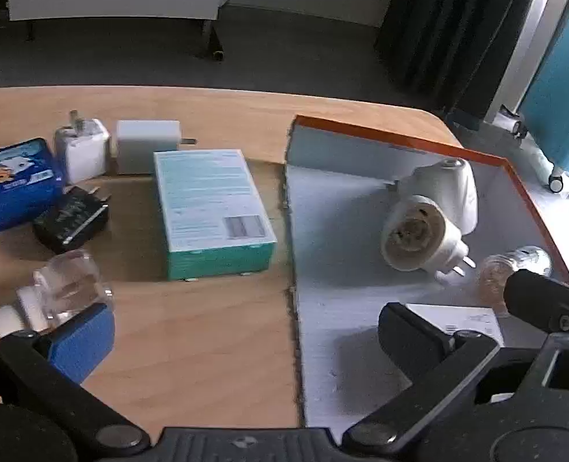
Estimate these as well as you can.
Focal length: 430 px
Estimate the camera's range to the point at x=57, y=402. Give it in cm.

6.6 cm

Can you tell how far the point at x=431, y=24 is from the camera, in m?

1.223 m

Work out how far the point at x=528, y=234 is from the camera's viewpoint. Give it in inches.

13.5 in

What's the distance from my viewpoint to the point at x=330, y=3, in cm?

149.4 cm

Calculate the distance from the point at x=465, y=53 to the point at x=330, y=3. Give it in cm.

62.4 cm

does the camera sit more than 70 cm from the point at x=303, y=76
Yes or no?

yes

